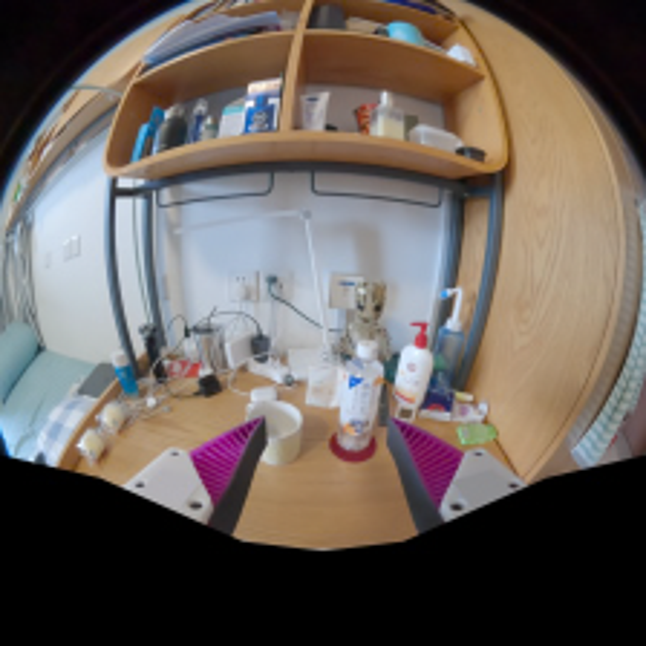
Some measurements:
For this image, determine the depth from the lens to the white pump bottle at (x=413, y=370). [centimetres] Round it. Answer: About 49 cm.
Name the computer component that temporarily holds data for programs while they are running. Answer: RAM
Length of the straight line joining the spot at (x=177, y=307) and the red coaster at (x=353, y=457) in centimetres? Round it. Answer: Somewhere around 63 cm.
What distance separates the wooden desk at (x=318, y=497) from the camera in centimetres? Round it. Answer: That's 32 cm.
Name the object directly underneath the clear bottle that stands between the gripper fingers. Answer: A round red coaster
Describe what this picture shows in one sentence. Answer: A fisheye view of a cluttered wooden desk with bottles, a white cup, cables and a lamp under a wooden shelf unit, with two purple-and-grey gripper fingers in the foreground.
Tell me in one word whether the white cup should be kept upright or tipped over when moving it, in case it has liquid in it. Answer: Upright
